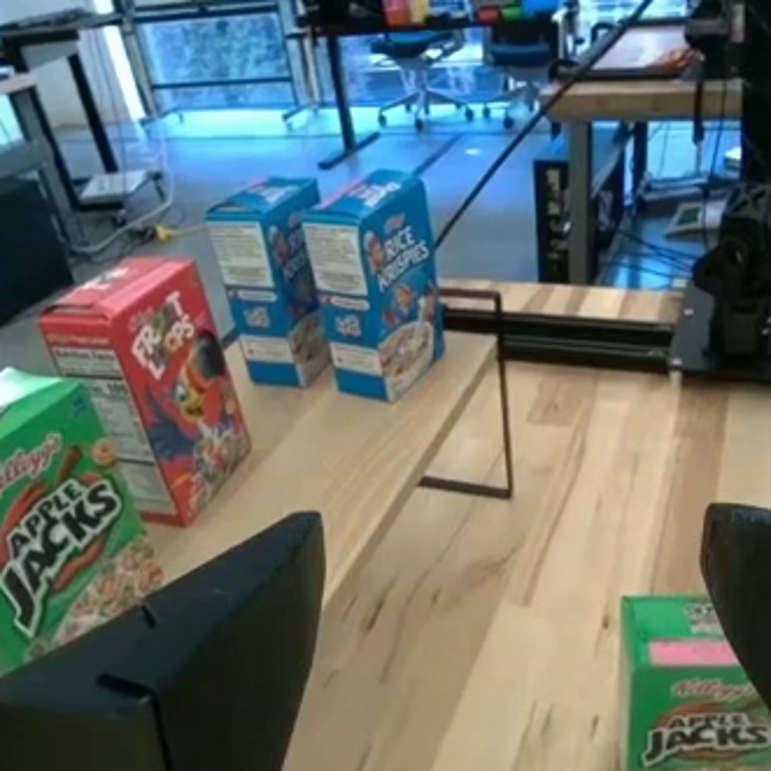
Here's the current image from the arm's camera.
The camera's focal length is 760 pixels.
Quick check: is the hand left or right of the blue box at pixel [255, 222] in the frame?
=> right
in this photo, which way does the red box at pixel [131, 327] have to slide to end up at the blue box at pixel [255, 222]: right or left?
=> right
